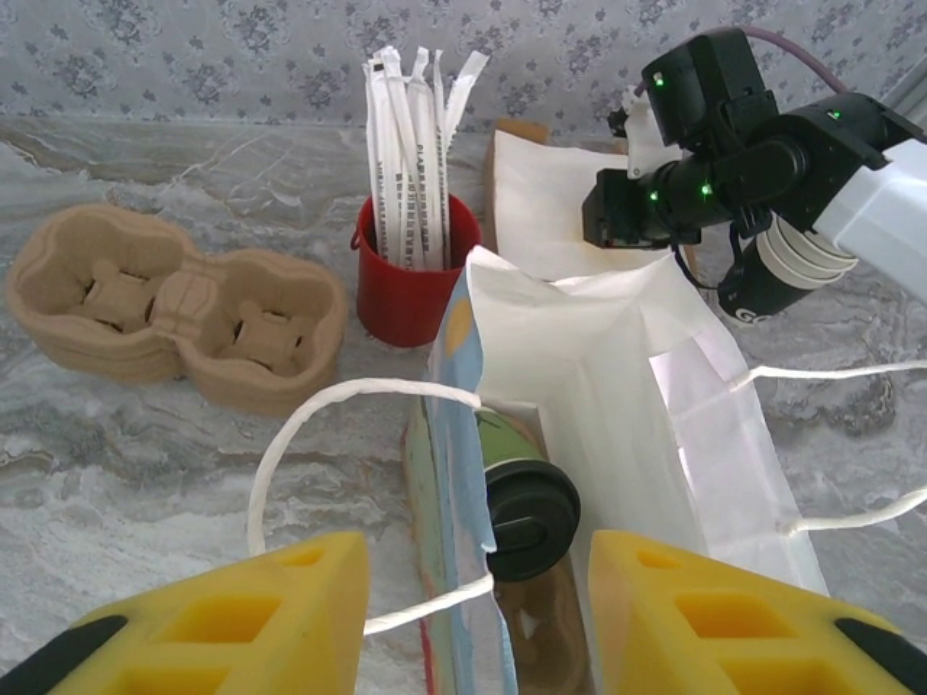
Q1. Across, is the brown pulp cup carrier at (110, 288) bigger than 200 millimetres?
(A) Yes
(B) No
A1. (B)

Q2. how far apart the paper bag at (623, 362) and the brown pulp cup carrier at (110, 288)
(A) 370 millimetres
(B) 762 millimetres
(C) 3244 millimetres
(D) 1573 millimetres
A2. (A)

Q3. What's the distance to the brown pulp cup carrier at (110, 288) from the camera position?
(A) 417 millimetres
(B) 622 millimetres
A3. (A)

